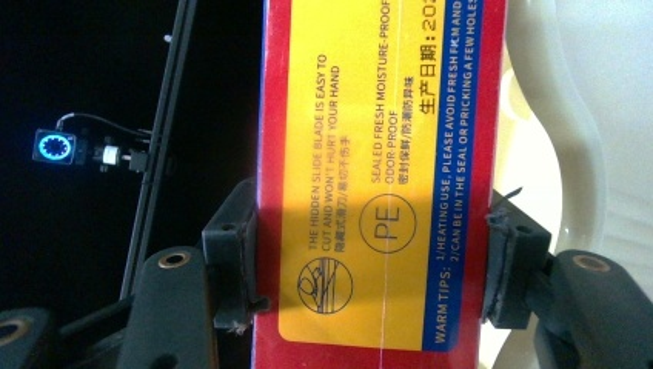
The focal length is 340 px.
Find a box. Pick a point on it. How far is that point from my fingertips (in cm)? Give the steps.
Where the fingertips would meet: at (352, 203), depth ~ 11.2 cm
Box: at (382, 66), depth ~ 7.4 cm
Forward = object depth - fingertip depth = 7.4 - 11.2 = -3.8 cm
Right of the fingertips ~ 0.4 cm
Down from the fingertips ~ -3.3 cm
Distance = sqrt(forward**2 + right**2 + down**2) = sqrt((-3.8)**2 + 0.4**2 + (-3.3)**2) = 5.0 cm
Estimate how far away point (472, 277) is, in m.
0.078
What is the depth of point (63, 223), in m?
0.780
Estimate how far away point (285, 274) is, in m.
0.081
